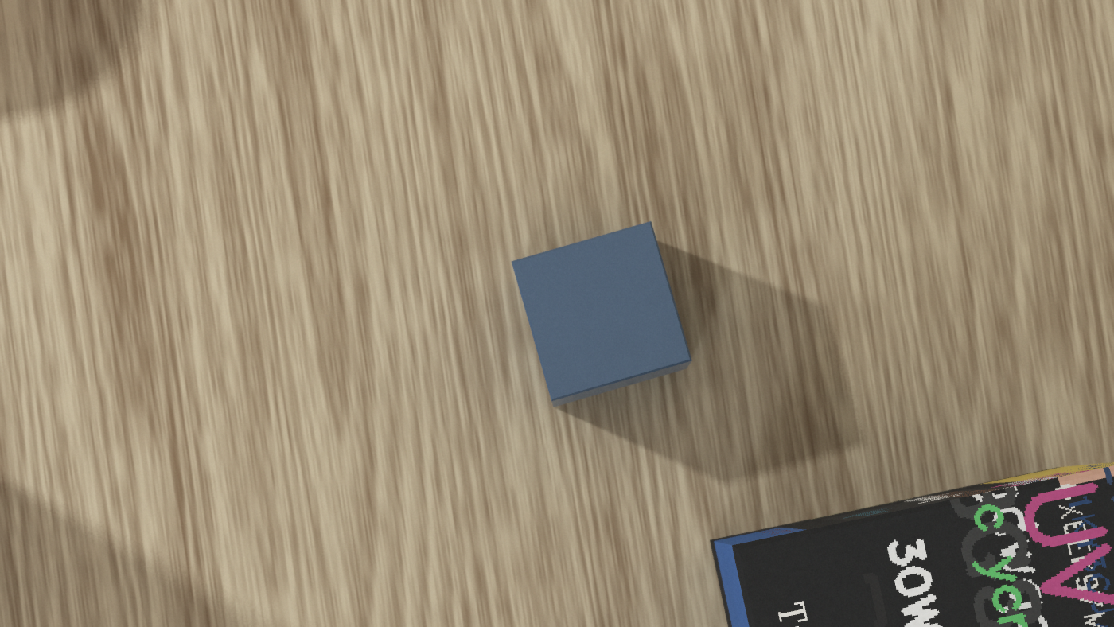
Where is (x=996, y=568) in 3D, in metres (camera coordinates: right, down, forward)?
(0.070, 0.040, 0.395)

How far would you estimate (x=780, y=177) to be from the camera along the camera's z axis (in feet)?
1.562

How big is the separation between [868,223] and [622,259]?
55 mm

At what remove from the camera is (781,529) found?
1.425ft

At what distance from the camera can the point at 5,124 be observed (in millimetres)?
479

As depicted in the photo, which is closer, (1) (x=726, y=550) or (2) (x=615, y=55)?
(1) (x=726, y=550)

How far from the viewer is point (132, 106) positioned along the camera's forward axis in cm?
47.9

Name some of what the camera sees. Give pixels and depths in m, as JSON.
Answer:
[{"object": "cube", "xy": [601, 313], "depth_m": 0.448}]

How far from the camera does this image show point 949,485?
0.471 meters

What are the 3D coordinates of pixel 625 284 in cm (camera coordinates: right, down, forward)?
(1.2, -0.5, 44.8)

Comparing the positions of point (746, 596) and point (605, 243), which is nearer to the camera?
point (746, 596)

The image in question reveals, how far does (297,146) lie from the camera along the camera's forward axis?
47.8cm

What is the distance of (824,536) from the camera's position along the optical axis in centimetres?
39.6

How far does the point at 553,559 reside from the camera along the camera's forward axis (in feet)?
1.545

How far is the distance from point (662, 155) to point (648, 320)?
0.043 metres

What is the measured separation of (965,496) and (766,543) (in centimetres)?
3.3

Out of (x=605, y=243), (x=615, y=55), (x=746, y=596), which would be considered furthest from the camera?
(x=615, y=55)
